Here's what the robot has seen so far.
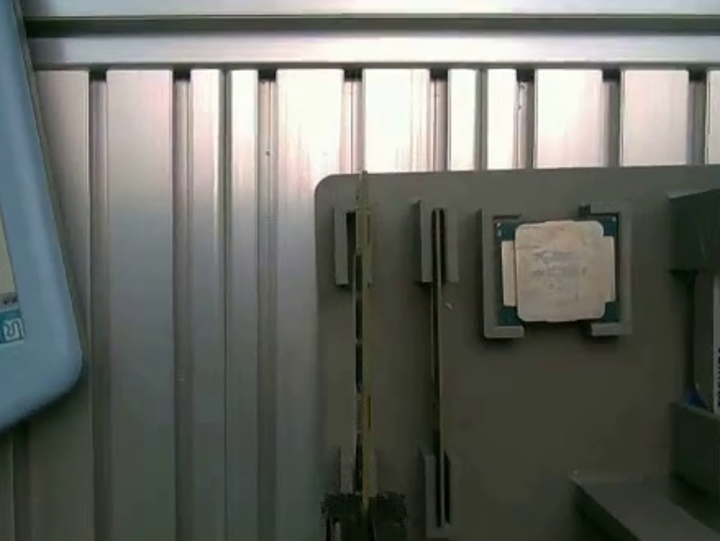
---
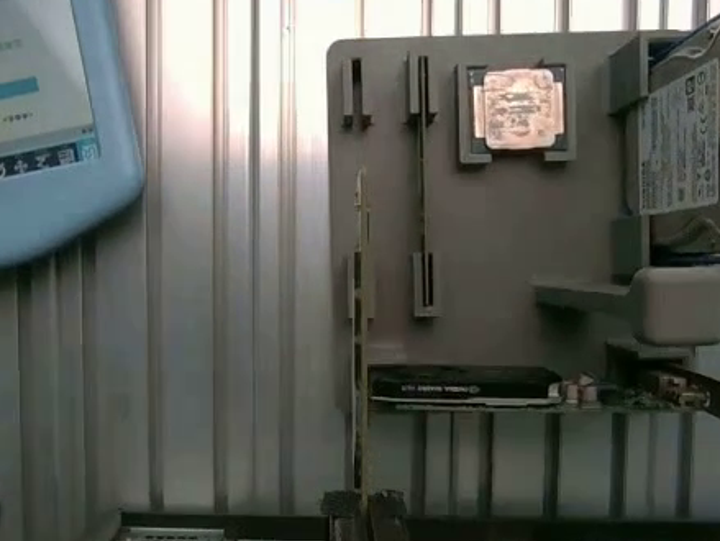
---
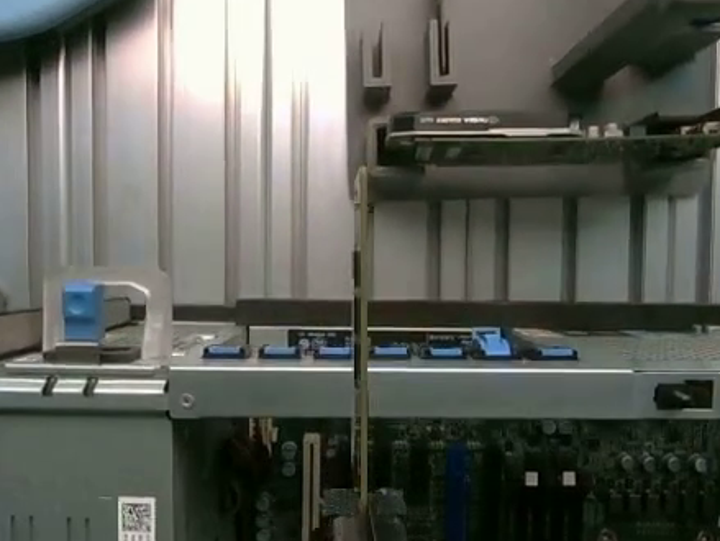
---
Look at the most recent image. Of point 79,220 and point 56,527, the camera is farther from point 79,220.
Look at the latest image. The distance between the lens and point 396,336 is 14 in.
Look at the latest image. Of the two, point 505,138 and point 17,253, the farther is point 17,253.
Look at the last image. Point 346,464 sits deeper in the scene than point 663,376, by 5 in.
